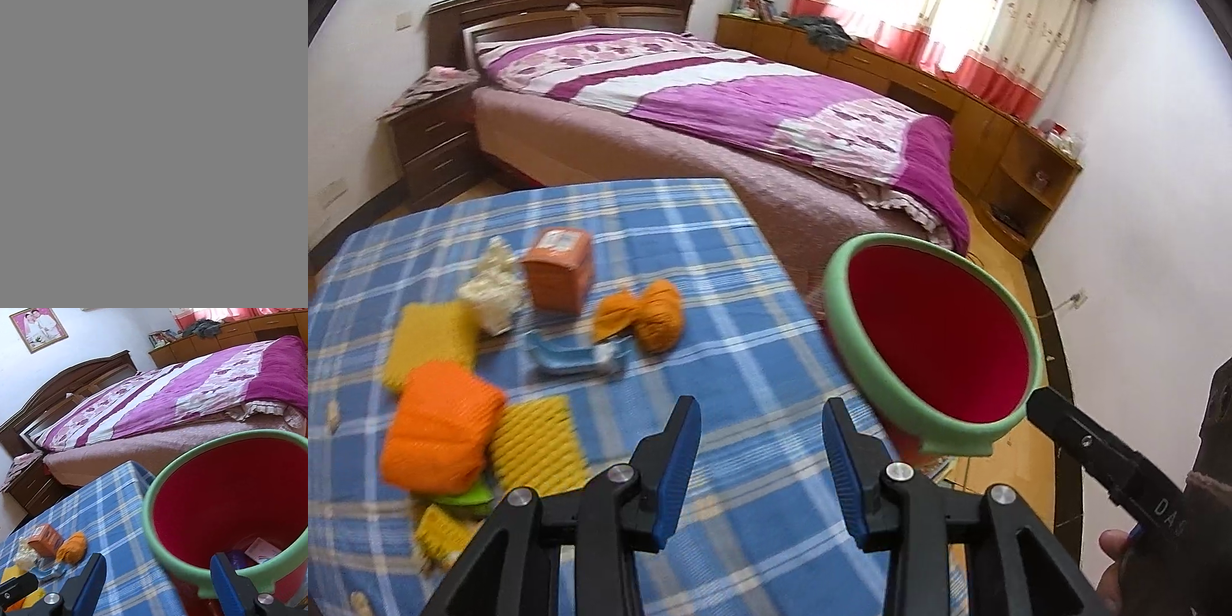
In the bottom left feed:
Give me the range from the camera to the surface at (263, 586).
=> Roughly 15.3cm.
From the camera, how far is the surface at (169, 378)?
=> Roughly 167.0cm.
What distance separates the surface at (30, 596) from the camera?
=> Roughly 25.8cm.
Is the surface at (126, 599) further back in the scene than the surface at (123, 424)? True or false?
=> False.
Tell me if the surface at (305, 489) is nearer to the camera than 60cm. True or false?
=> True.
